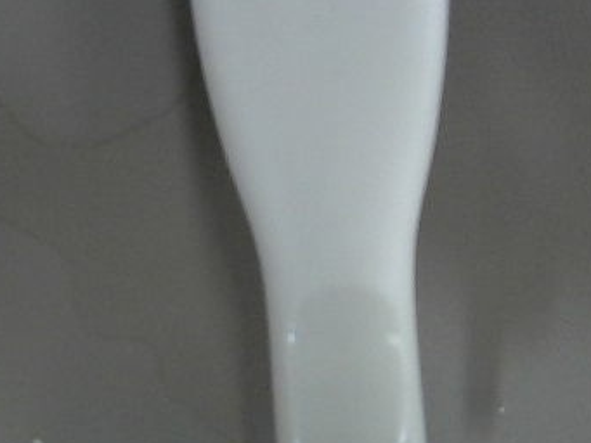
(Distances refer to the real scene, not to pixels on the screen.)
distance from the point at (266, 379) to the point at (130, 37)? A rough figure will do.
8 cm
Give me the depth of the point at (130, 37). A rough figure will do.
17 cm
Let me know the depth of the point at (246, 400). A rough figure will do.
19 cm
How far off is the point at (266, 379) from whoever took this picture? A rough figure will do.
19 cm
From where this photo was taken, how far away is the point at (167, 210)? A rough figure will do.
18 cm
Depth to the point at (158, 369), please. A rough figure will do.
19 cm
